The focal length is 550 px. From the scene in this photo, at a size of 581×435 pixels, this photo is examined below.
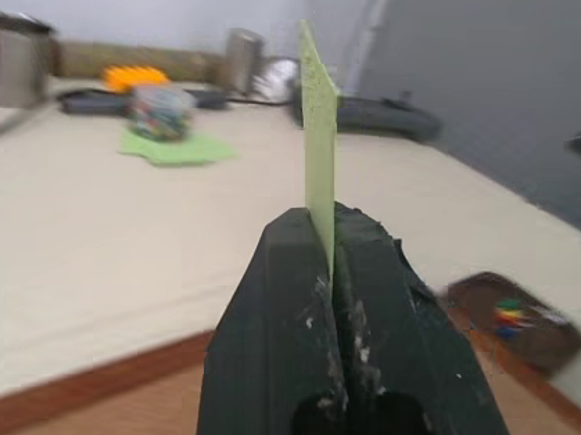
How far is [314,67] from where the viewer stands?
8.8 cm

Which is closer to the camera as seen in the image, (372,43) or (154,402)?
(154,402)

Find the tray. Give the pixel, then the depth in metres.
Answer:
(542, 344), 0.382 metres

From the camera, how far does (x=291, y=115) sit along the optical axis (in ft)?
2.489

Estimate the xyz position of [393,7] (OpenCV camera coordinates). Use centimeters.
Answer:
(19.3, -39.4, 99.8)

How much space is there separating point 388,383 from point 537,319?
1.307 ft

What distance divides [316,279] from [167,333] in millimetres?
265

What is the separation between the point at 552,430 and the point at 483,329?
8.2cm

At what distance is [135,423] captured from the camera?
0.239 meters

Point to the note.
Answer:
(315, 135)

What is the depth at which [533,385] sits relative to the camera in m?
0.337

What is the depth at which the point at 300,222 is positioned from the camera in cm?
8.5

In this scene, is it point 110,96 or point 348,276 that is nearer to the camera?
point 348,276

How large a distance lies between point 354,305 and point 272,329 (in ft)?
0.035

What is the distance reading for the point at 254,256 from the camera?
0.079 metres

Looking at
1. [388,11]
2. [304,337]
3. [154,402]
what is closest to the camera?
[304,337]

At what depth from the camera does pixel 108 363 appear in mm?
260

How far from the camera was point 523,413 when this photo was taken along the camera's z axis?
0.314 metres

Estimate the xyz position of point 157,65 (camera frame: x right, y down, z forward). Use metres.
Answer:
(-0.186, -0.212, 0.743)
